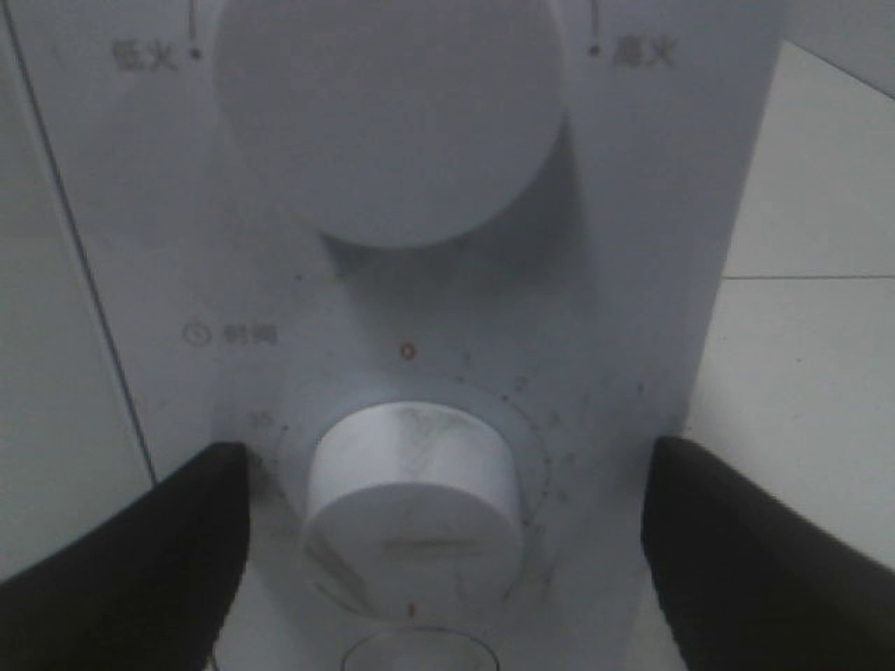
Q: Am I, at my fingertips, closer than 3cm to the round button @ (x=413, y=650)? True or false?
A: False
